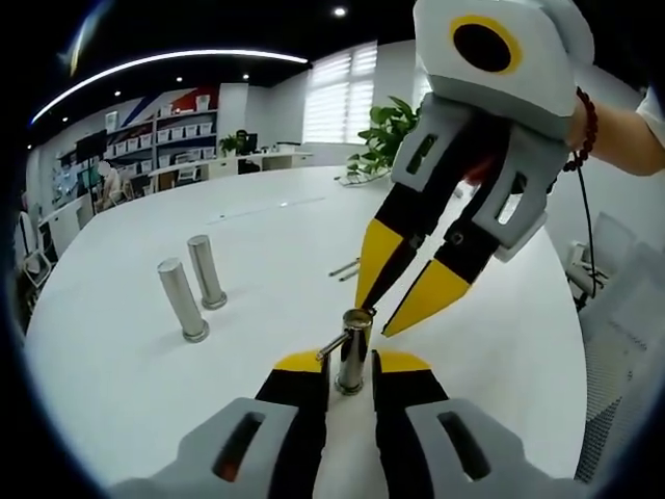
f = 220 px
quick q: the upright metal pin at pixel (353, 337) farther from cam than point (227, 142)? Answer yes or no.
no
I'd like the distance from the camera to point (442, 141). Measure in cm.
Approximately 9.0 centimetres.
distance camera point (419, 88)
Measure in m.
Point (419, 88) sits about 2.030 metres away.
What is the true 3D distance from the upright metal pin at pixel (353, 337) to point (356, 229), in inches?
Around 10.9 inches.
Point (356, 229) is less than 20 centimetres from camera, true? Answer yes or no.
no
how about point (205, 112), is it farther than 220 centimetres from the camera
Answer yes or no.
yes
